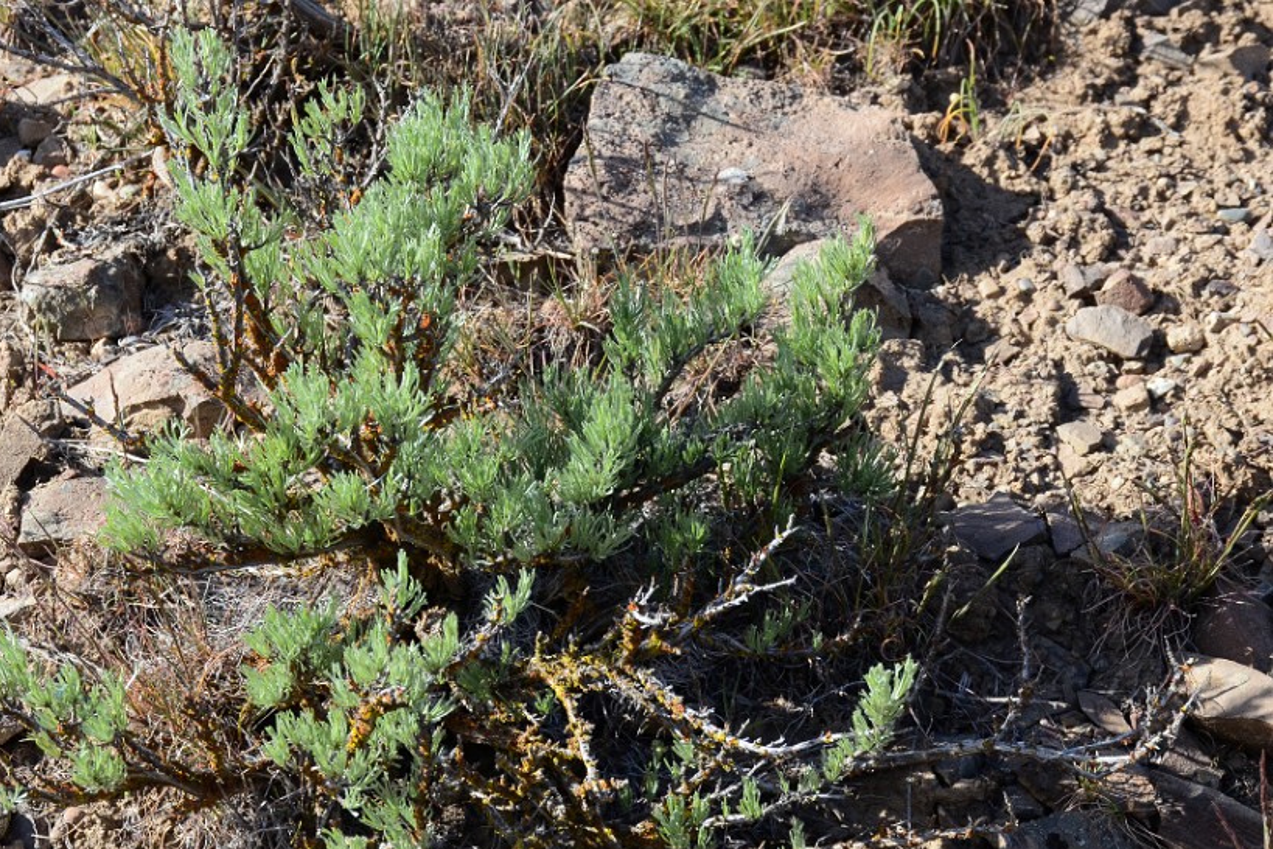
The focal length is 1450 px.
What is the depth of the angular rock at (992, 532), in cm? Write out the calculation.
Edges: (960, 545), (1028, 509)
Real span ≈ 18.4 cm
Span in pixels = √((1028 - 960)² + (545 - 509)²) = 77 px
Distance = focal length · real span / span in pixels = 1450 · 18.4 / 77 = 346.5 cm
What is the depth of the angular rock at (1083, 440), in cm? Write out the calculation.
Edges: (1056, 436), (1105, 436)
Real span ≈ 12.2 cm
Span in pixels = 1105 - 1056 = 49 px
Distance = focal length · real span / span in pixels = 1450 · 12.2 / 49 = 361.0 cm
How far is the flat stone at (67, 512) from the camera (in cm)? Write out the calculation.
Edges: (20, 512), (104, 512)
Real span ≈ 20.7 cm
Span in pixels = 104 - 20 = 84 px
Distance = focal length · real span / span in pixels = 1450 · 20.7 / 84 = 357.3 cm
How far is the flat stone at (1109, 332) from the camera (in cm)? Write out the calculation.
Edges: (1069, 317), (1150, 349)
Real span ≈ 22.9 cm
Span in pixels = √((1150 - 1069)² + (349 - 317)²) = 87 px
Distance = focal length · real span / span in pixels = 1450 · 22.9 / 87 = 381.7 cm
